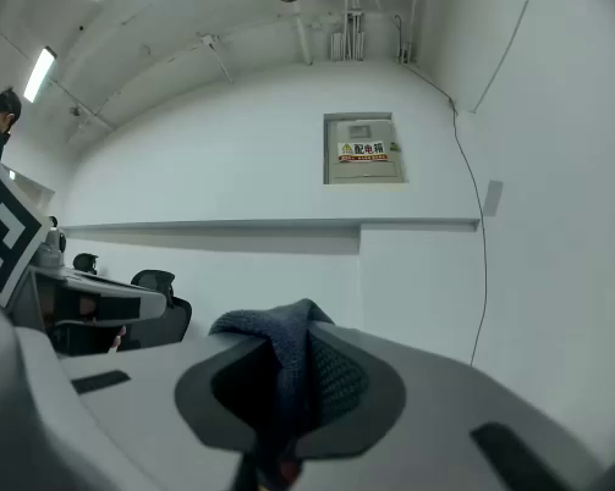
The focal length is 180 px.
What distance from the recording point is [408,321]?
796 millimetres

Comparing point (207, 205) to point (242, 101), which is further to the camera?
point (242, 101)

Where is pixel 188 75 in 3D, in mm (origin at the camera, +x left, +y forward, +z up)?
(1167, 1179, 1685)

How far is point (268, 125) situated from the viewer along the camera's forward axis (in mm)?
1055

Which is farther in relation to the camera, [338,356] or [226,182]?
[226,182]

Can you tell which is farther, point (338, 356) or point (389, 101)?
point (389, 101)

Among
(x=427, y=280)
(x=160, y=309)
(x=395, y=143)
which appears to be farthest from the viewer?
(x=395, y=143)

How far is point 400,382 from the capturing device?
1.89 inches

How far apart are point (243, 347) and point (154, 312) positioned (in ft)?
0.460

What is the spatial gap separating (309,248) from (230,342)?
3.074 feet

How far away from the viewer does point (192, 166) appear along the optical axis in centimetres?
107.7

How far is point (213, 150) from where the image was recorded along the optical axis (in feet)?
3.531

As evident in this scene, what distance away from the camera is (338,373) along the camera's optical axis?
0.070 m

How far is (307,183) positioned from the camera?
36.50 inches

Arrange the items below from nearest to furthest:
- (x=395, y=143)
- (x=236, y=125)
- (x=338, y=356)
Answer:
1. (x=338, y=356)
2. (x=395, y=143)
3. (x=236, y=125)

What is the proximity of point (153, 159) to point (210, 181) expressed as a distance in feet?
2.653

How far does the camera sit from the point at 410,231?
86.5cm

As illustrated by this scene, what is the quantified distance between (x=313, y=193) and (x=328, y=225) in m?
0.183

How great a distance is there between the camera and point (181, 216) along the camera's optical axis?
1.004 m

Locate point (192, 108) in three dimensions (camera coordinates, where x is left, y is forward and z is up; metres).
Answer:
(1.050, 1.245, 1.256)

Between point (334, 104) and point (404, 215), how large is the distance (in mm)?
867

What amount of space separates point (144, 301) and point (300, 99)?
1437mm

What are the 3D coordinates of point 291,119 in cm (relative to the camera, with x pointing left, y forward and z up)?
(9.6, 104.1, 82.5)
